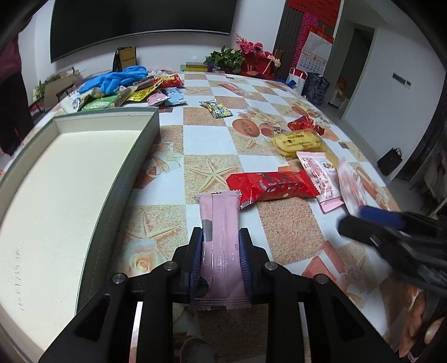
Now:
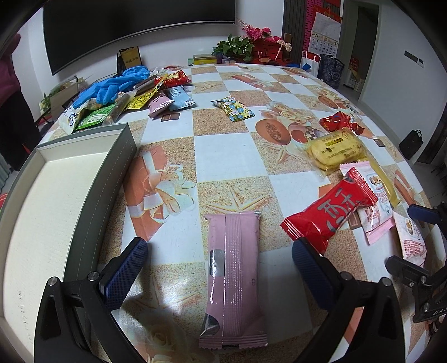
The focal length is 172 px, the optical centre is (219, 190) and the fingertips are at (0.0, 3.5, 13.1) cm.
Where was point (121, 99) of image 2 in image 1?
[124, 91]
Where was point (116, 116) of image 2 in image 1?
[119, 104]
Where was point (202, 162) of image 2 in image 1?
[189, 142]
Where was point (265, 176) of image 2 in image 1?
[235, 155]
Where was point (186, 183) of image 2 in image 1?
[175, 154]
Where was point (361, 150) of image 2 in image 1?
[320, 145]
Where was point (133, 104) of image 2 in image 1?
[134, 97]
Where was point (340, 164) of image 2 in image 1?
[297, 151]
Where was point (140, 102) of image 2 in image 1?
[140, 96]
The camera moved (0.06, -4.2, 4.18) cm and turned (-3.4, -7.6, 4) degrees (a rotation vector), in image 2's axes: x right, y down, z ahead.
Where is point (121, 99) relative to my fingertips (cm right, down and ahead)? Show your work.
Same point in image 1: (124, 91)
Lens distortion: too large to triangulate
Depth ≈ 22.0 cm
Right of the camera ≈ -16.1 cm
Down from the camera ≈ -15.1 cm
From the fingertips = (right, down, depth) - fingertips = (-16.1, -15.1, 22.0) - (0.0, 3.5, 13.1) = (-16.1, -18.6, 8.9) cm
Between the fingers? no
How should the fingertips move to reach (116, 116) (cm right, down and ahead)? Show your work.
Same point in image 1: (119, 104)
Lens distortion: too large to triangulate
Depth ≈ 21.1 cm
Right of the camera ≈ -15.8 cm
Down from the camera ≈ -11.4 cm
From the fingertips = (right, down, depth) - fingertips = (-15.8, -11.4, 21.1) - (0.0, 3.5, 13.1) = (-15.8, -14.9, 8.0) cm
Between the fingers? no
